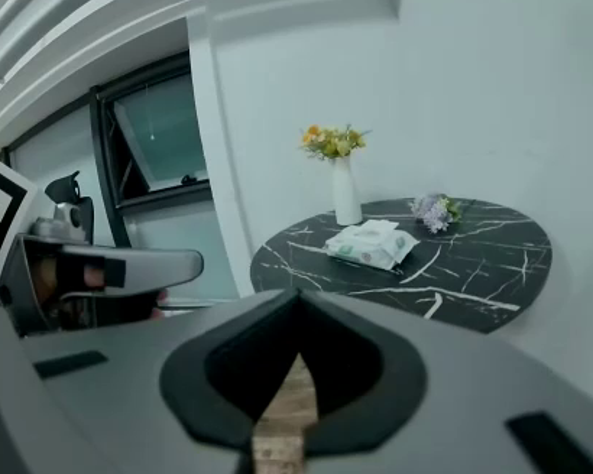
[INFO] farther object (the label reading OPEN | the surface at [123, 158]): no label reading OPEN in this image
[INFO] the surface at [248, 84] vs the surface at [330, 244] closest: the surface at [330, 244]
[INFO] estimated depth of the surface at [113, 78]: 97.0 cm
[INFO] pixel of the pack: [372, 244]
